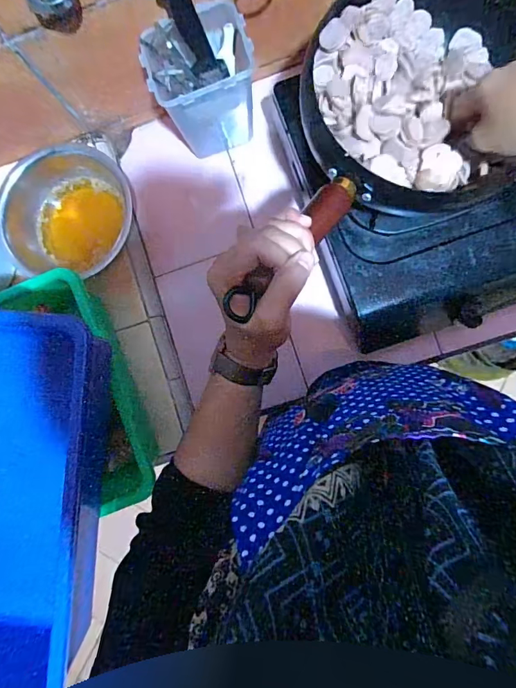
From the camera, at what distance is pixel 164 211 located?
2.136 ft

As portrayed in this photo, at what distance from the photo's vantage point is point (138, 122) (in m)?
0.644

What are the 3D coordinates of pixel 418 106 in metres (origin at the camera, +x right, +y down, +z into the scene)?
(0.163, -0.243, 0.400)

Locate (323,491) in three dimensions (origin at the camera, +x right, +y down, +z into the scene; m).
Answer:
(0.032, 0.072, 0.210)

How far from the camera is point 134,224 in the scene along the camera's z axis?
2.078 feet

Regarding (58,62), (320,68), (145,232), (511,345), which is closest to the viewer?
(320,68)

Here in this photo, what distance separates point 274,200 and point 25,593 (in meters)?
0.694

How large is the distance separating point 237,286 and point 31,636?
24.23 inches

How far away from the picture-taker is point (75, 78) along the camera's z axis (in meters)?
0.502

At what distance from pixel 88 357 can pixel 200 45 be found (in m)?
0.436

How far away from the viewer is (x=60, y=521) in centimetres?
66.0

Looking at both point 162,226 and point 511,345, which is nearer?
point 162,226

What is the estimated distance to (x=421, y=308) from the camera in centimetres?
52.9

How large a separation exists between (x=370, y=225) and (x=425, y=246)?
74 mm

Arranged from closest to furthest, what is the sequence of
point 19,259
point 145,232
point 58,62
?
point 58,62
point 19,259
point 145,232

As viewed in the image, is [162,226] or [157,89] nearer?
[157,89]

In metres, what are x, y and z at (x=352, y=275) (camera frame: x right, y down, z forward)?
(0.119, -0.089, 0.509)

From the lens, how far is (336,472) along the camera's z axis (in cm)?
22.3

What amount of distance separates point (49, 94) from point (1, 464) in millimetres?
537

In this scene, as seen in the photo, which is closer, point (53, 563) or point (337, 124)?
point (337, 124)

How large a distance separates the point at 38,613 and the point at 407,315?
671 millimetres

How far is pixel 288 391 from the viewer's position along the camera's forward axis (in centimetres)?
62.4

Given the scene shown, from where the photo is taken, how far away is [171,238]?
65.2 cm
